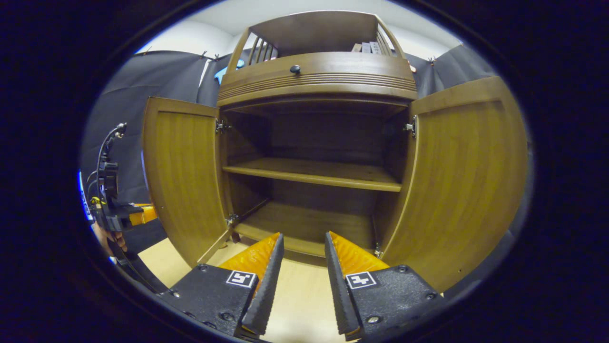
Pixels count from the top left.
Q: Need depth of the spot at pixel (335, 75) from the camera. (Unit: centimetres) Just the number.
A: 27.4
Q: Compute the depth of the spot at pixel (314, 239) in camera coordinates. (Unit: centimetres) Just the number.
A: 52.3
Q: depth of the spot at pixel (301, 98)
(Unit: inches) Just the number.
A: 12.6
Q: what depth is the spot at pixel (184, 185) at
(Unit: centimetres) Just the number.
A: 31.8
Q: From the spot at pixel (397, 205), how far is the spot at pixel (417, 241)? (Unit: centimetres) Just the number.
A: 14.0
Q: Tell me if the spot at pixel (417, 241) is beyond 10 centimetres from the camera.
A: yep
